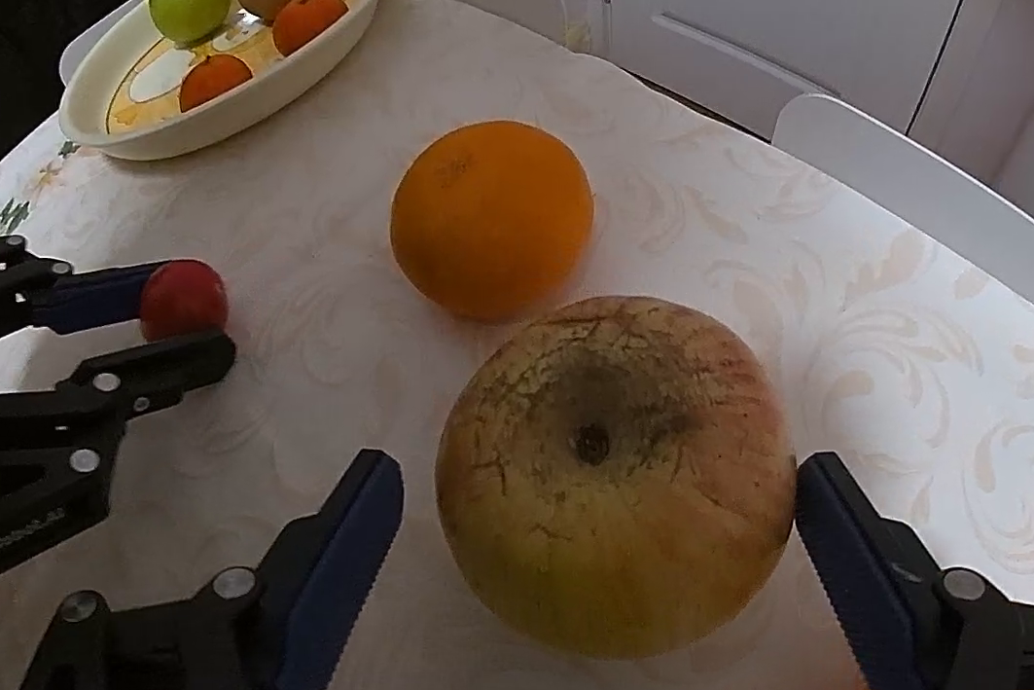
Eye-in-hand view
the small orange at [492, 213] width across ... 54 mm
camera-to-small orange at [492, 213] distance ... 146 mm
